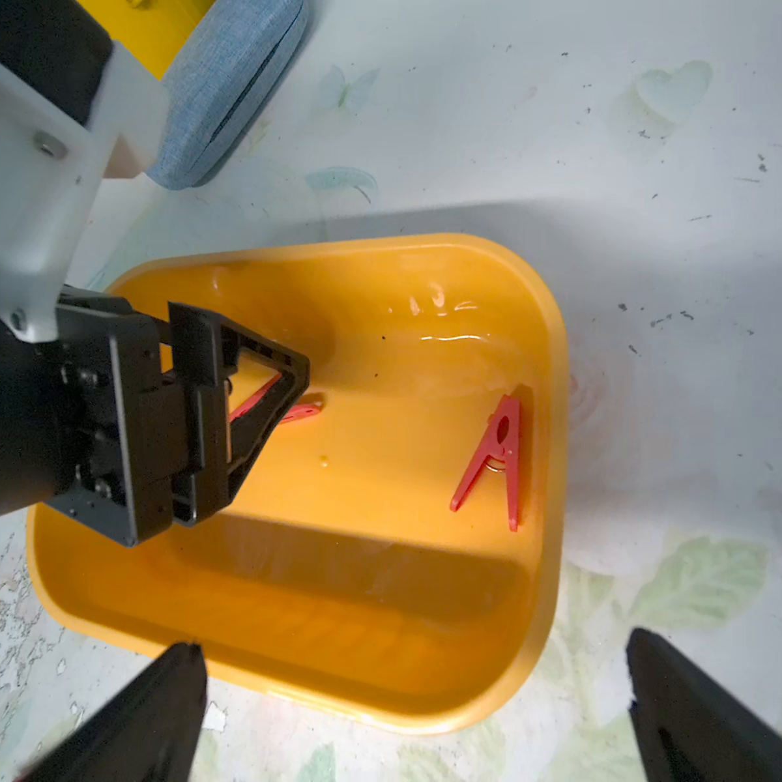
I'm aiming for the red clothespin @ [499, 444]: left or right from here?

right

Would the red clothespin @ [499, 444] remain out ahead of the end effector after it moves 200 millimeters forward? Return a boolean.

false

